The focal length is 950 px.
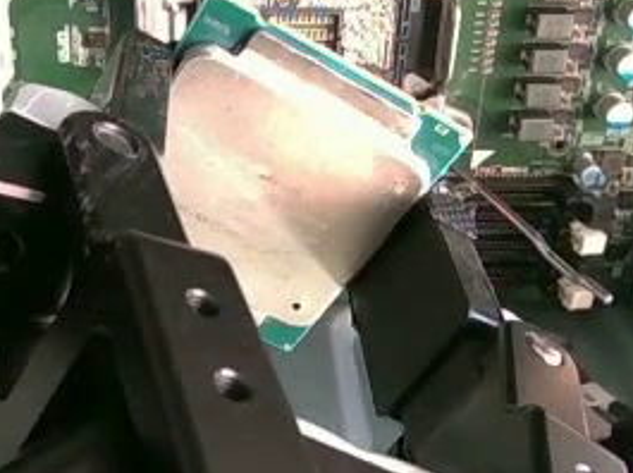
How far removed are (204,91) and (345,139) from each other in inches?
0.89

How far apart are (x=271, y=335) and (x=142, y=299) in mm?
78

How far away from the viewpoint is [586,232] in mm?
288

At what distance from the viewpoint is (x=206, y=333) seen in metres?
0.085

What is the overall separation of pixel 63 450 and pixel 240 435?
1.4 centimetres

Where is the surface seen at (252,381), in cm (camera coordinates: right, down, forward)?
(-0.6, 1.3, 8.3)

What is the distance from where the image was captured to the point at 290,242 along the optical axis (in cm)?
15.2

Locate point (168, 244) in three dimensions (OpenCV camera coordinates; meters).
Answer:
(-0.015, 0.001, 0.096)

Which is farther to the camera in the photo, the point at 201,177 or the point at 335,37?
the point at 335,37

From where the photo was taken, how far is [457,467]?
0.111m

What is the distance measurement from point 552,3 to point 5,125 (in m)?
0.188

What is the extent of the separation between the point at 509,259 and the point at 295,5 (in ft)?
0.361

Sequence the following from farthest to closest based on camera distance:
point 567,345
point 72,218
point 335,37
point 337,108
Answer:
1. point 567,345
2. point 335,37
3. point 337,108
4. point 72,218

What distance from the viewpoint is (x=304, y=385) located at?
278mm

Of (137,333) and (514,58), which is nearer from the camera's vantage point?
(137,333)

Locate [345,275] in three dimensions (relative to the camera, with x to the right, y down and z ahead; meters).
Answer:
(0.004, 0.006, 0.156)

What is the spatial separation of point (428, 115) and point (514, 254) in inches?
6.49

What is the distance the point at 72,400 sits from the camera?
9.2 cm

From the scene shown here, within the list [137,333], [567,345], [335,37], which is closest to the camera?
[137,333]

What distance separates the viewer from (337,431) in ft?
0.869

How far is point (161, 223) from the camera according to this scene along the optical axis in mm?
104

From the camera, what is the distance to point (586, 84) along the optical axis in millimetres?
281
